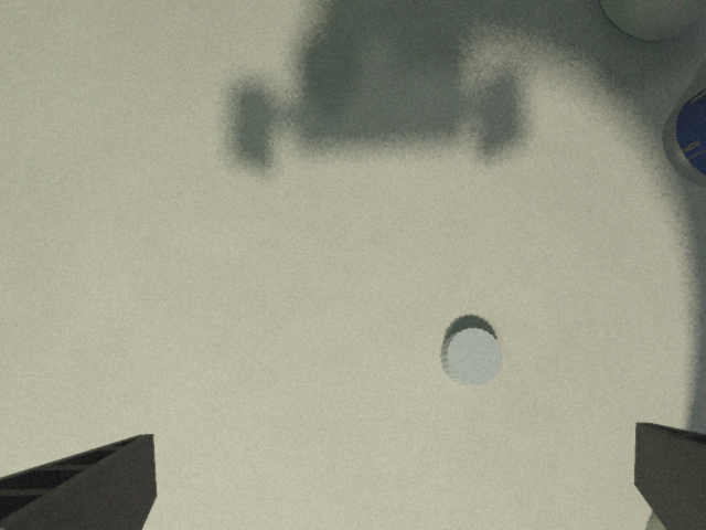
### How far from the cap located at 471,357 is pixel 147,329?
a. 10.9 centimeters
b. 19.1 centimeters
b

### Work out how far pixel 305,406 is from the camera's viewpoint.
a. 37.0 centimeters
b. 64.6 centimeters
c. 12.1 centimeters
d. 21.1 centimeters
a

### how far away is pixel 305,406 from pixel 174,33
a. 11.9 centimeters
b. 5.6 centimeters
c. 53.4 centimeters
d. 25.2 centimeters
d

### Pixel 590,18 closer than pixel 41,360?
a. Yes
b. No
b

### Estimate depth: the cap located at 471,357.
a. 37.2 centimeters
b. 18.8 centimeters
a

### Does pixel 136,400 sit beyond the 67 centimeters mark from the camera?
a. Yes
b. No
b

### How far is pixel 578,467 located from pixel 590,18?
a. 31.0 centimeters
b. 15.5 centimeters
a

